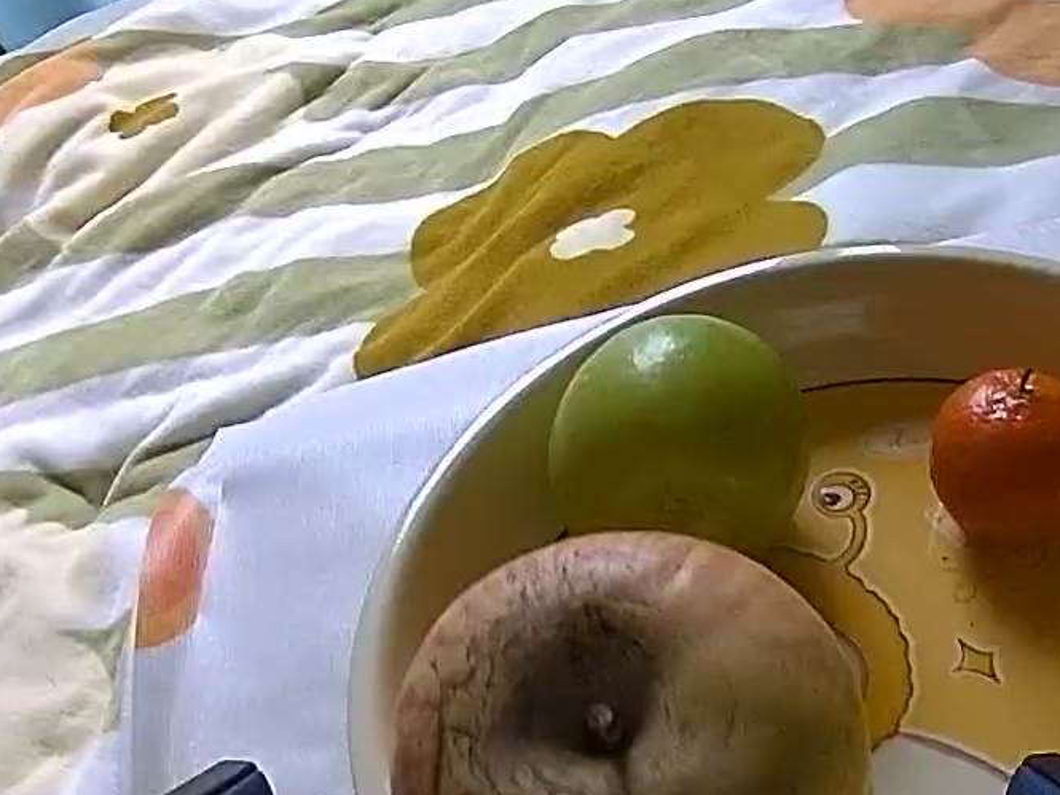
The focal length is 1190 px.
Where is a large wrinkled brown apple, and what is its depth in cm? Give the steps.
Location: (632, 757)
Opposite edges: (391, 761), (874, 761)
Span in the image = 874 − 391 = 483 px
Real span ≈ 6.9 cm
Depth = focal length × real span ÷ span in the image = 1190 × 6.9 ÷ 483 = 17.0 cm
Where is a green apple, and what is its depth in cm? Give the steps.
Location: (679, 430)
Opposite edges: (555, 415), (805, 444)
Span in the image = √((805 − 555)² + (444 − 415)²) = 252 px
Real span ≈ 4.9 cm
Depth = focal length × real span ÷ span in the image = 1190 × 4.9 ÷ 252 = 23.1 cm
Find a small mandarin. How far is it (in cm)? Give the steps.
Location: (1019, 454)
Opposite edges: (1019, 367), (1019, 550)
Span in the image = 550 − 367 = 183 px
Real span ≈ 3.6 cm
Depth = focal length × real span ÷ span in the image = 1190 × 3.6 ÷ 183 = 23.4 cm
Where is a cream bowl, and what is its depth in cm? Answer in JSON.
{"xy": [421, 547], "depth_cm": 23.2}
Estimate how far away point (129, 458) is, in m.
0.62
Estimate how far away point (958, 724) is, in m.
0.21
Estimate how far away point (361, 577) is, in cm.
27.2
